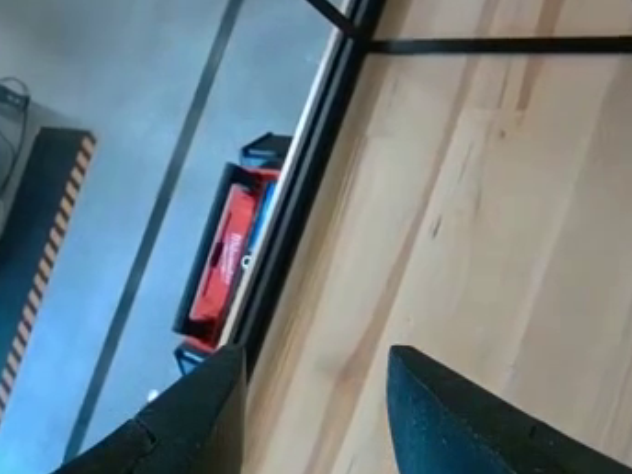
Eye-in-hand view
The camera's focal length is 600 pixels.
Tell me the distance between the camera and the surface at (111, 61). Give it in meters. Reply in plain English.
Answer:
Looks like 2.47 m.
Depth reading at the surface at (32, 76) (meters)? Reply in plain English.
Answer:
About 2.89 m.
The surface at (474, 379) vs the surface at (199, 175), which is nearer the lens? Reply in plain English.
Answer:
The surface at (474, 379) sits closer.
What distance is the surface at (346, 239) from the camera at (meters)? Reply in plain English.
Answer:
It's about 0.45 m away.
